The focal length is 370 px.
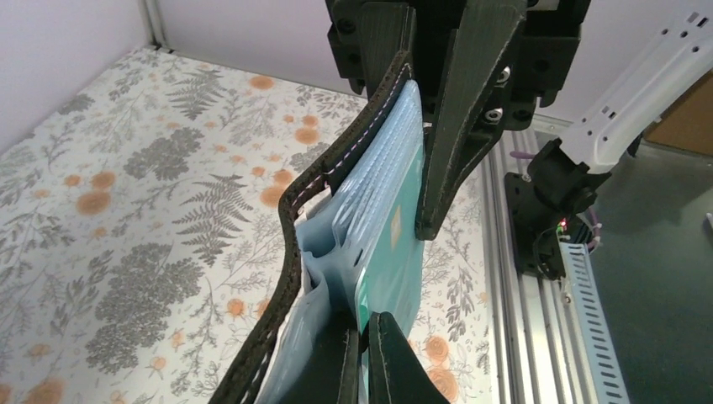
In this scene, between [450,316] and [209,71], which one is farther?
[209,71]

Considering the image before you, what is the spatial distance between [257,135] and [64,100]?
0.324 m

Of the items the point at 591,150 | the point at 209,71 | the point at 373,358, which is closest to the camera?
the point at 373,358

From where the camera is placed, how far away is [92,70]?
64.4 cm

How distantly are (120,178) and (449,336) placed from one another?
498 mm

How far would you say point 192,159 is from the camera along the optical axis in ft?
1.838

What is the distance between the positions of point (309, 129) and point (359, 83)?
1.538 feet

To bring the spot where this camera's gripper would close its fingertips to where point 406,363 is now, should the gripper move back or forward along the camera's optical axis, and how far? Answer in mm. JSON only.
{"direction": "back", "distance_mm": 30}

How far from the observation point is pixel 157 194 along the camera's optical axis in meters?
0.508

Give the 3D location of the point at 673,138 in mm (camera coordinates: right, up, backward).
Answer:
(663, 131, -755)

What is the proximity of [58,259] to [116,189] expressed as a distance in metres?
0.115

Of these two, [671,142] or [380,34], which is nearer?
[380,34]

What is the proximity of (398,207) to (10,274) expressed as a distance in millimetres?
516

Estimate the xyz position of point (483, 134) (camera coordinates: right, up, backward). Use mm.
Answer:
(54, 29, -157)

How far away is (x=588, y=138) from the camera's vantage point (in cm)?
43.4

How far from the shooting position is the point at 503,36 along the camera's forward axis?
4.72 inches

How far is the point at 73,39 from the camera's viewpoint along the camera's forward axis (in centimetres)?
58.9

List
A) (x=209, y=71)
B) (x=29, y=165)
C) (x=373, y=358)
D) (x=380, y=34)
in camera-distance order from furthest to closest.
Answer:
(x=209, y=71)
(x=29, y=165)
(x=380, y=34)
(x=373, y=358)

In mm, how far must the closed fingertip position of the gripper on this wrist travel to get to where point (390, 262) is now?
20

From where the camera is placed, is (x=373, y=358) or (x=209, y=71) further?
(x=209, y=71)

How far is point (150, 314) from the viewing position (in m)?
0.406

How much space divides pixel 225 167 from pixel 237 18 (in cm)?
36.2

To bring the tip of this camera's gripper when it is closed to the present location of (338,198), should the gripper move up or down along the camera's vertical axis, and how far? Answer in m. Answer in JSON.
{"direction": "up", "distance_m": 0.035}

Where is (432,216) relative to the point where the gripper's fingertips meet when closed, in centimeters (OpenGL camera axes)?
(2.3, 2.9, -2.5)

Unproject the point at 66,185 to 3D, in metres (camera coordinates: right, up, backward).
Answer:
(-0.401, 0.021, -0.496)

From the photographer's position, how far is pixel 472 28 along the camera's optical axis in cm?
12.2

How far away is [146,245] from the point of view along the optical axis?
1.502ft
